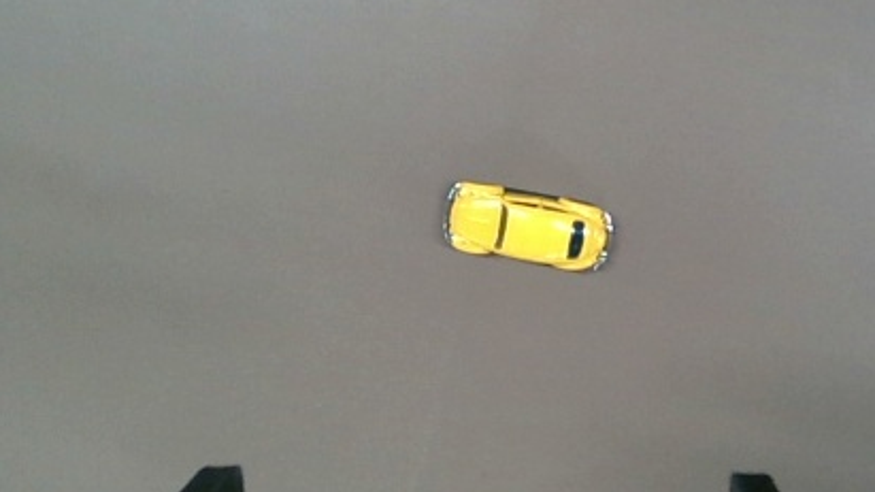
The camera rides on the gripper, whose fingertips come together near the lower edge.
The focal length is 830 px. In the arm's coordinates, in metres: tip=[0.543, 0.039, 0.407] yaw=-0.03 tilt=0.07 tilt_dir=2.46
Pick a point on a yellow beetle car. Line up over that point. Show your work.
Yellow beetle car: at (554, 231)
Where the gripper would land: (559, 240)
Gap right in the picture: about -0.003 m
Gap up in the picture: about 0.006 m
Picture right, in the arm's axes = (cos(yaw), sin(yaw)) = (cos(-0.03), sin(-0.03)) = (1.000, -0.030)
Picture up, in the arm's axes = (-sin(yaw), cos(yaw)) = (0.030, 1.000)
Move = gap right * picture right + gap up * picture up = -0.003 * (1.000, -0.030) + 0.006 * (0.030, 1.000) = (-0.003, 0.006) m
New position = tip + move = (0.543, 0.039) + (-0.003, 0.006) = (0.540, 0.045) m
Distance to move = sqrt((-0.003)^2 + 0.006^2) = 0.007 m
Lined up before moving (within 0.02 m)? 0.007 < 0.02, so yes
